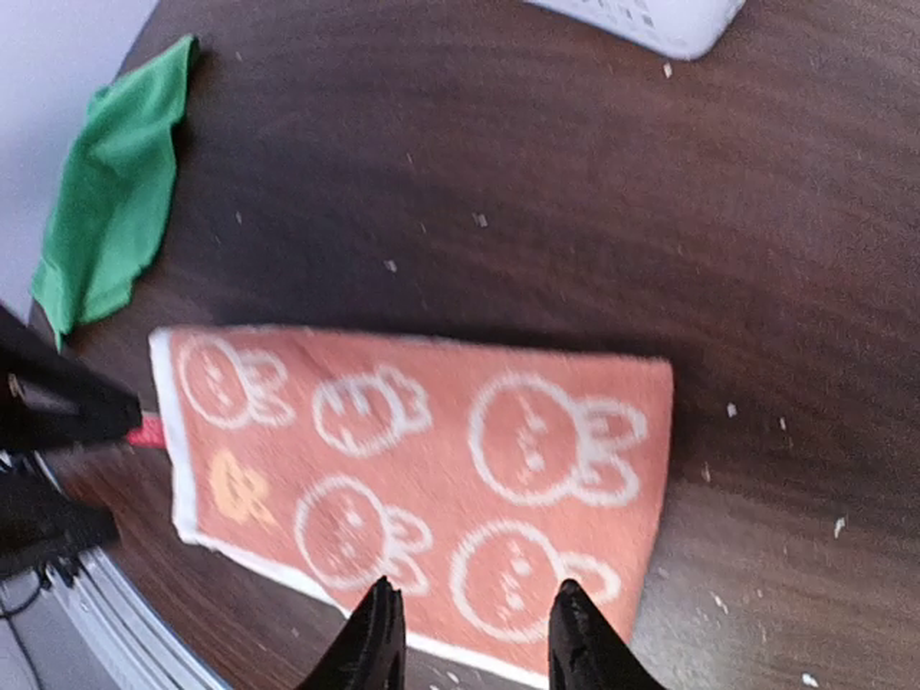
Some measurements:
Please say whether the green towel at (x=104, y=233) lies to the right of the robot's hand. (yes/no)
No
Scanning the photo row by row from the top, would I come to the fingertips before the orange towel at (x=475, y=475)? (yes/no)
No
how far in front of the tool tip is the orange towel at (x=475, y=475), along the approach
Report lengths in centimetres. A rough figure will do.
9 centimetres
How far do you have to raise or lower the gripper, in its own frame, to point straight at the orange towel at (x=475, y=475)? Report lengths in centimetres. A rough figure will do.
Down by 3 centimetres
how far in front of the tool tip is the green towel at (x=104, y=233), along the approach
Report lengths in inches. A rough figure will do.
11 inches
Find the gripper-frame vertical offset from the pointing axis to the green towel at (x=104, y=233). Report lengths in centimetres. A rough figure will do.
Up by 4 centimetres
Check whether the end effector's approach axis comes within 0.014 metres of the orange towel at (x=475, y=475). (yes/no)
No
